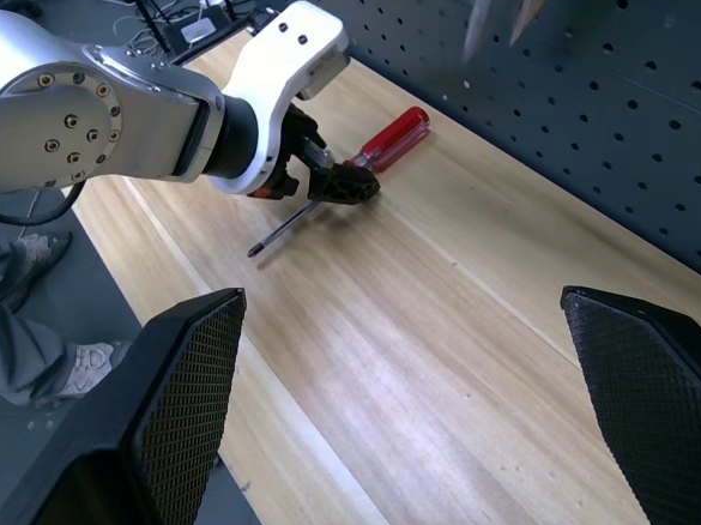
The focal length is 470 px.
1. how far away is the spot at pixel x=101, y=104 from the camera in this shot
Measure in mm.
203 millimeters
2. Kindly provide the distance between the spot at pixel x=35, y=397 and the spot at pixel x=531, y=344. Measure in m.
1.09 meters
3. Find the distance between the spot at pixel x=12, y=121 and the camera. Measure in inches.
7 inches
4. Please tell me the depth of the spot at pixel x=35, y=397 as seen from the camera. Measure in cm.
101 centimeters
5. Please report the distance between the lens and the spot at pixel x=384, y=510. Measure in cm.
25 centimeters
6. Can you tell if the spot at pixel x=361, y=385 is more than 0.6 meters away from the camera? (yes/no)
No
